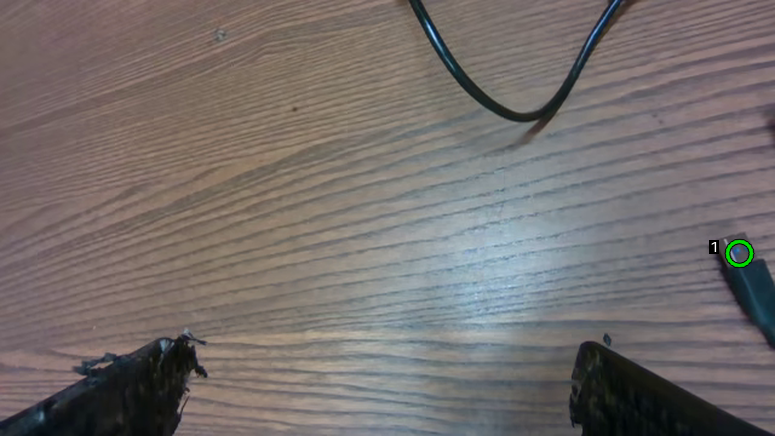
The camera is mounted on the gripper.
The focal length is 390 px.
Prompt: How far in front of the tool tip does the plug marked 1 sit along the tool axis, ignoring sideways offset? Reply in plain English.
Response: About 3.0 in, forward only.

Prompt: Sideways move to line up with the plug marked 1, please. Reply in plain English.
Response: That's 6.1 in right.

